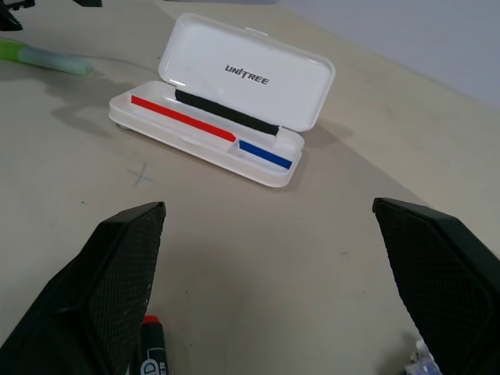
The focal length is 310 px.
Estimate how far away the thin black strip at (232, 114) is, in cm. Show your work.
True size ≈ 12.0 cm
Opposite edges: (175, 93), (277, 131)
Size in the image = sqrt((277 - 175)^2 + (131 - 93)^2) = 109 px
Depth = focal length * true size / size in the image = 310 * 12.0 / 109 = 34.1 cm
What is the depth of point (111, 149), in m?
0.279
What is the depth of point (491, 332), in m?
0.056
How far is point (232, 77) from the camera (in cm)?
32.0
